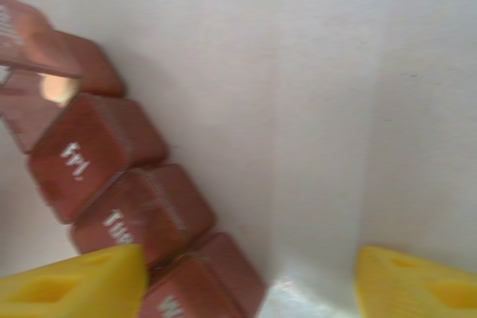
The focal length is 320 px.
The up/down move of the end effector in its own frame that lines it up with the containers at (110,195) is 19 mm up.
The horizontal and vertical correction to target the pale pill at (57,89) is 57 mm left and 46 mm up.
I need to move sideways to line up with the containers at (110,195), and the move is 40 mm left.
